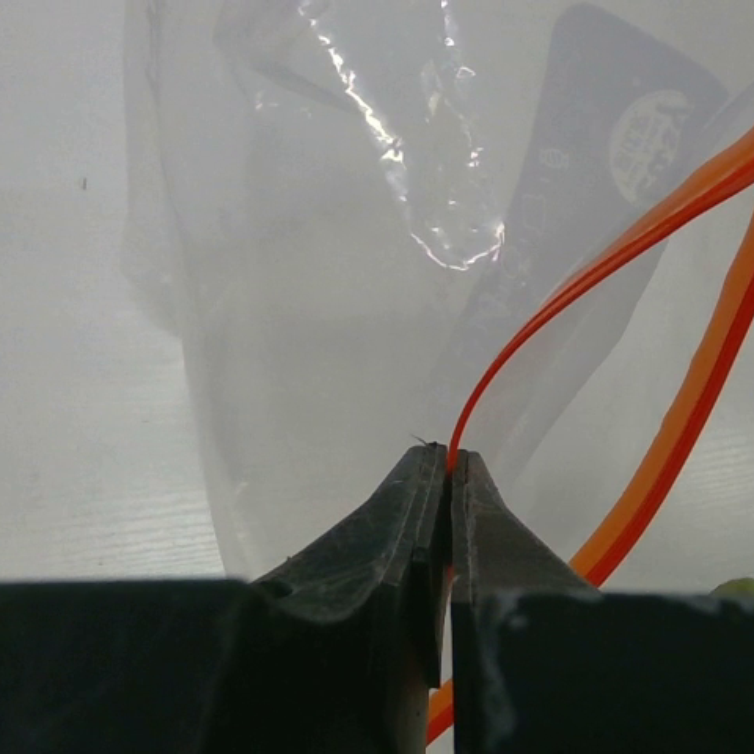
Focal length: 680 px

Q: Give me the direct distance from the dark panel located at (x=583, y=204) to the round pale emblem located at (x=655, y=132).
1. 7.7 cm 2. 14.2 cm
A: 1
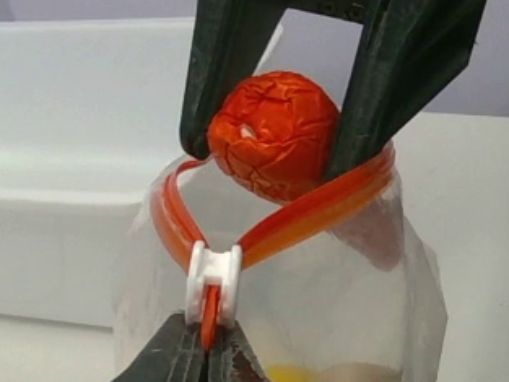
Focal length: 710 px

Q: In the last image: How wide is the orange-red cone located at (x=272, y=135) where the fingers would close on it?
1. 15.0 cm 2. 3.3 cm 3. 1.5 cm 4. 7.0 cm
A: 2
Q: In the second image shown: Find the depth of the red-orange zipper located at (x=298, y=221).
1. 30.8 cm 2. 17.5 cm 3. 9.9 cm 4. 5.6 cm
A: 2
